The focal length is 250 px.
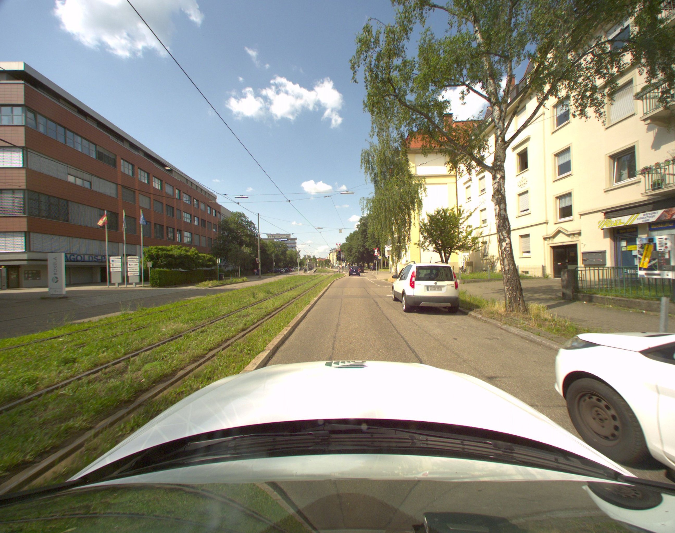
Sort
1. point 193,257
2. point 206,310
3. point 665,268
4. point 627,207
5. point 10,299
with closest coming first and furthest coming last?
point 665,268 → point 206,310 → point 627,207 → point 10,299 → point 193,257

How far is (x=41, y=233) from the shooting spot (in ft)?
87.5

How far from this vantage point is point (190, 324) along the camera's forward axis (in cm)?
702

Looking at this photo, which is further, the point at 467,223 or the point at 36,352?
the point at 467,223

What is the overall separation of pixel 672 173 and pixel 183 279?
34749mm

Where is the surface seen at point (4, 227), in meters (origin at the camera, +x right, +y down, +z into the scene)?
(-33.73, -3.69, 25.18)

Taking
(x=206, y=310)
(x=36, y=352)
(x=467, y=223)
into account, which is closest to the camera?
(x=36, y=352)

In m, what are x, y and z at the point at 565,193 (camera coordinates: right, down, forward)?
(13.99, -4.42, 15.86)

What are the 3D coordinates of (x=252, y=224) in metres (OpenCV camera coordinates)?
(-19.62, -8.73, 55.52)

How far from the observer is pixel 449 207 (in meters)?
25.1

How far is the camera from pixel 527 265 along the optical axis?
19.3 meters

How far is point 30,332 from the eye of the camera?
7326mm

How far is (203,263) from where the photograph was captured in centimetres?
3033

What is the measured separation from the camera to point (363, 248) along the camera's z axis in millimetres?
74679

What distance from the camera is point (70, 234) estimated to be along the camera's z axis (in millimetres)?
29705

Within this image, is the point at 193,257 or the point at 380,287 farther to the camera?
the point at 193,257

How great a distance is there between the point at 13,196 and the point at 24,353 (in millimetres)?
35084

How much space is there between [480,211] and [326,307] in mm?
23021

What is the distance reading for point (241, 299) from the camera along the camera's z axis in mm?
11598

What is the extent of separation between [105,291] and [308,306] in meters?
20.7

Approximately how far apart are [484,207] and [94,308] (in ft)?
98.3

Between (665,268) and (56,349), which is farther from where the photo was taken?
(665,268)

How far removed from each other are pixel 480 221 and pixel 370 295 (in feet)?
62.2
